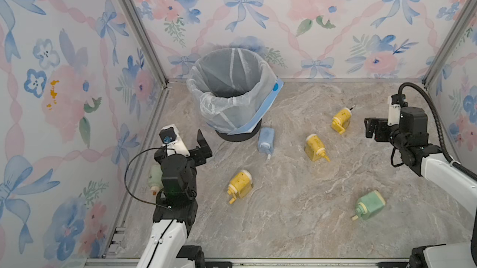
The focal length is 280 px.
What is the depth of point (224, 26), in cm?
106.3
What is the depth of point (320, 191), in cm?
91.7
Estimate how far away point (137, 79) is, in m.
1.067
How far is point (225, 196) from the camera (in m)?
0.906
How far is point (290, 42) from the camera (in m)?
1.121
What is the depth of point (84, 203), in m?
0.768
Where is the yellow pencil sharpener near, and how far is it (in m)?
(240, 186), 0.848 m
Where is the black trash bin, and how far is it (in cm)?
(233, 138), 103.4 cm
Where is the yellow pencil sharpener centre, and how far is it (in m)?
(314, 148), 0.932 m
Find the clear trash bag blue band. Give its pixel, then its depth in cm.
(237, 87), 103.1 cm
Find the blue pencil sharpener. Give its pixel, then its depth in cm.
(267, 136), 95.9 cm
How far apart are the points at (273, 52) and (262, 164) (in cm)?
47.2
